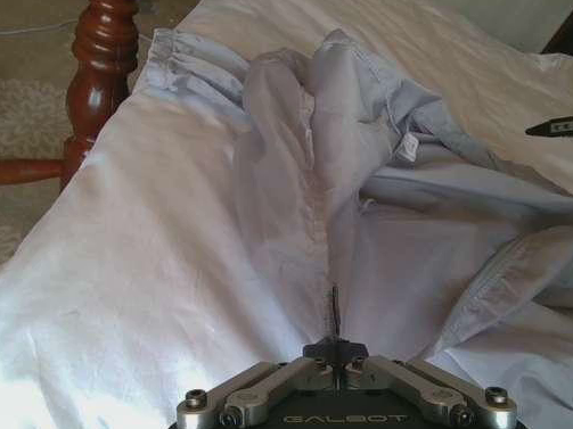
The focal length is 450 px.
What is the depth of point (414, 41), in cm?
96.7
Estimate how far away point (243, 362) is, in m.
0.23
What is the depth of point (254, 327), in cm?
25.1
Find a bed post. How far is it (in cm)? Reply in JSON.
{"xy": [106, 34], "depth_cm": 72.2}
